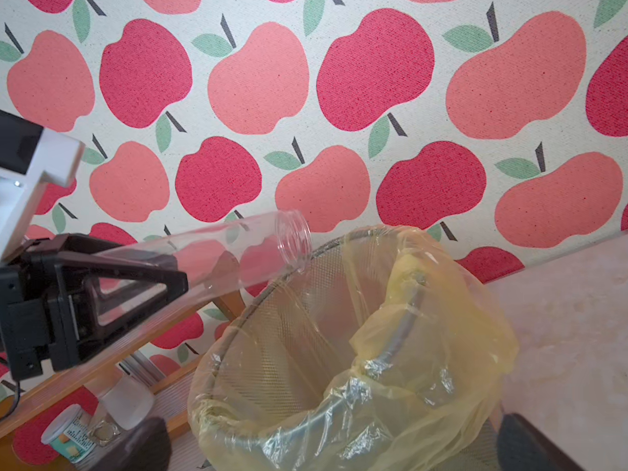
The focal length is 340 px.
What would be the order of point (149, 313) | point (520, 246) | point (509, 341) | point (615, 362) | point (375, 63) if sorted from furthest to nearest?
point (520, 246)
point (375, 63)
point (615, 362)
point (509, 341)
point (149, 313)

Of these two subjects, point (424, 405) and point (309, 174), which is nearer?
point (424, 405)

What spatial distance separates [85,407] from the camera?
674 millimetres

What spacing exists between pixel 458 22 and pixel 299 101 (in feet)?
0.85

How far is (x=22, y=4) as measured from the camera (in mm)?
608

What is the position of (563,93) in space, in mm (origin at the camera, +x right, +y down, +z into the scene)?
(367, -194, 490)

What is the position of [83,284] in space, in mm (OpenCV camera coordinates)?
(-136, 27, 209)

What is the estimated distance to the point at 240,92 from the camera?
59.4 centimetres

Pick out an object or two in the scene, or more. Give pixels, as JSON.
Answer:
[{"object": "tall slim tube", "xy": [239, 252]}]

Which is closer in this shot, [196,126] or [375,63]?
[375,63]

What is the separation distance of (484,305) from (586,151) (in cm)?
41.1

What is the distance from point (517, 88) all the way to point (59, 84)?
0.79 metres

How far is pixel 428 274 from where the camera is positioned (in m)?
0.25

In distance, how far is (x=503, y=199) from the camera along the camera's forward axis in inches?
22.56

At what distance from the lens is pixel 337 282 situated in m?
0.42

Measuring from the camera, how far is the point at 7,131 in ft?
0.68

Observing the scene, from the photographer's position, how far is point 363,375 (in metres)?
0.21

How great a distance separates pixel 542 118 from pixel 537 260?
23.5cm
